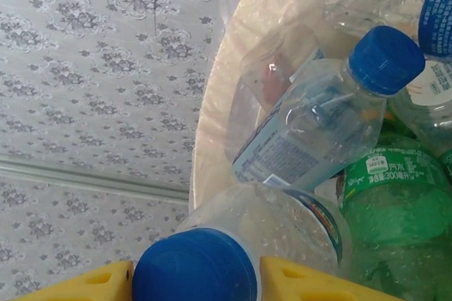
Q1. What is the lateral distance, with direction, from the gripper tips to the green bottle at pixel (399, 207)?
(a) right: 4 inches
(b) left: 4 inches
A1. (a) right: 4 inches

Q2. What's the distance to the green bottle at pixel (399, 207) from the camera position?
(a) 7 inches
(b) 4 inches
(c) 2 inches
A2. (a) 7 inches

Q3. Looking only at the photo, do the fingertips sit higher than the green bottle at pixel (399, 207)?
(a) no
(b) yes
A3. (a) no

